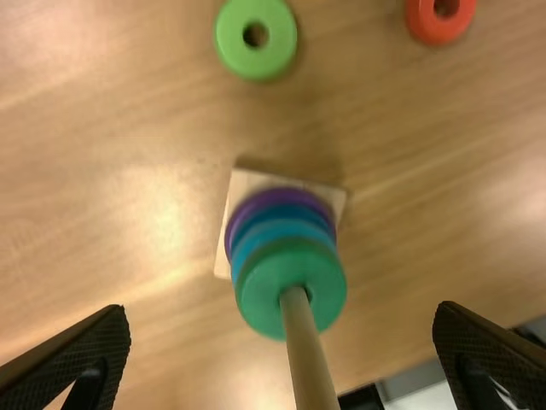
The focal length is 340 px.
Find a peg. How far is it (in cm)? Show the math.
Pixel: (305, 350)
Edges: (288, 356), (322, 346)
Size in the image = sqrt((322 - 288)^2 + (356 - 346)^2) = 35 px
Actual size ≈ 1.4 cm
Distance from the camera = focal length * actual size / size in the image = 340 * 1.4 / 35 = 13.6 cm
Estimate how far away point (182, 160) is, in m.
0.241
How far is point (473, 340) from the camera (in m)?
0.067
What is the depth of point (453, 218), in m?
0.276
